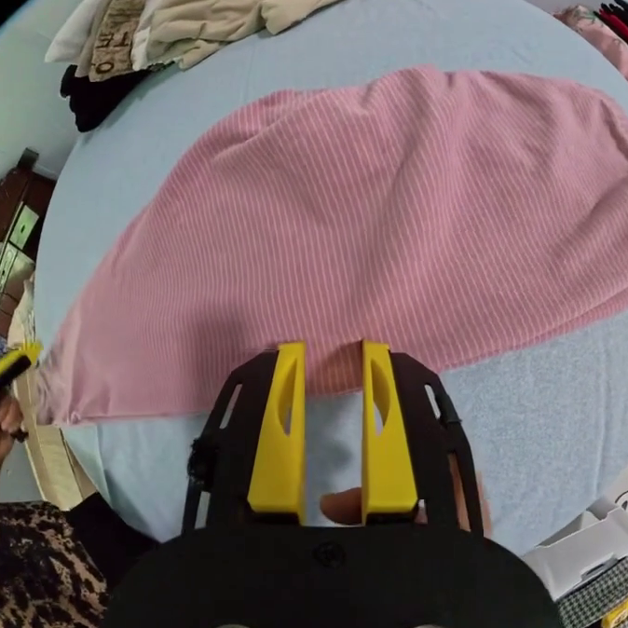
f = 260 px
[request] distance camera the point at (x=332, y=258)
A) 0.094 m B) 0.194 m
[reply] B
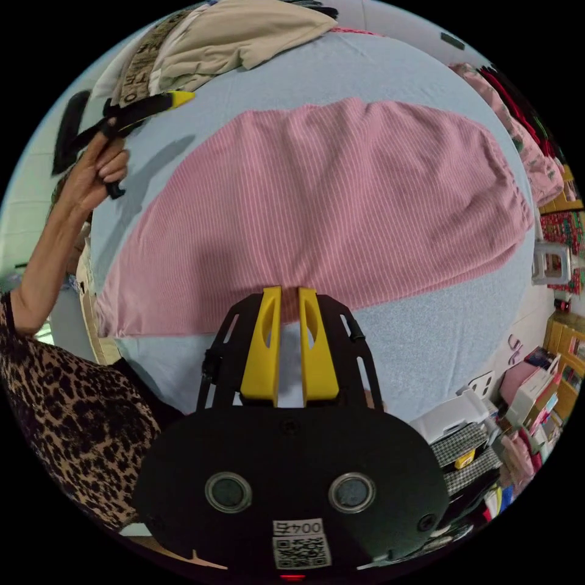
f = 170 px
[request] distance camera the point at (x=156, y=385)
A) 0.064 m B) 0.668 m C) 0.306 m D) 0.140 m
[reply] C
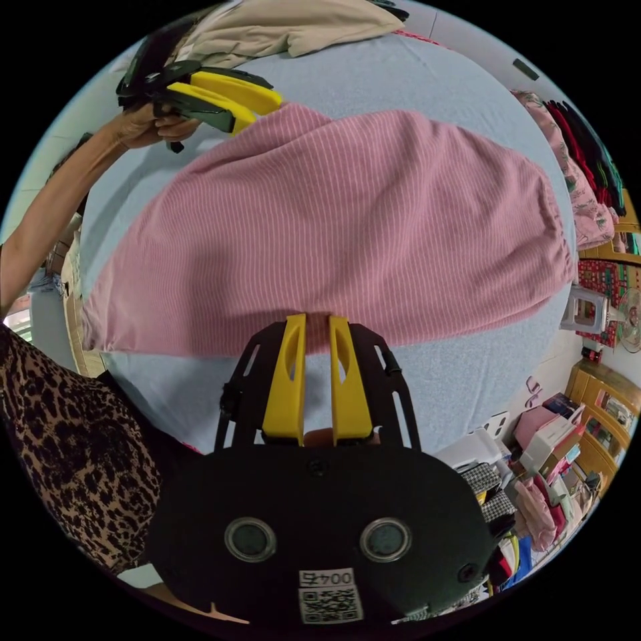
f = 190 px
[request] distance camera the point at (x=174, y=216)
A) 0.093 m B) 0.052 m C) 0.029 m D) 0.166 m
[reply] D
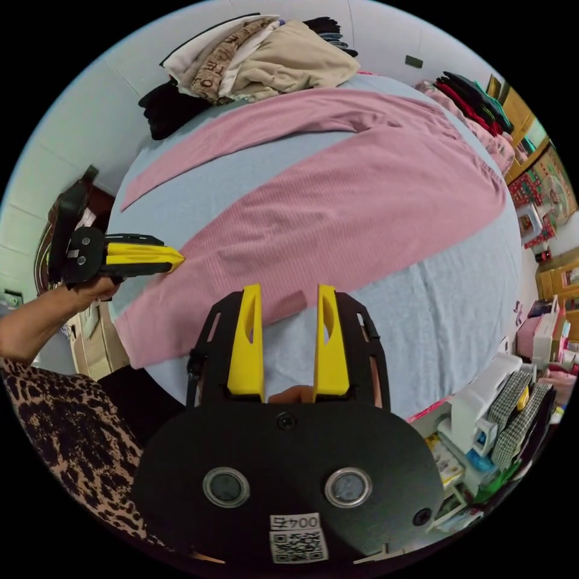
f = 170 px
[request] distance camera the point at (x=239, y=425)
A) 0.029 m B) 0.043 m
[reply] B
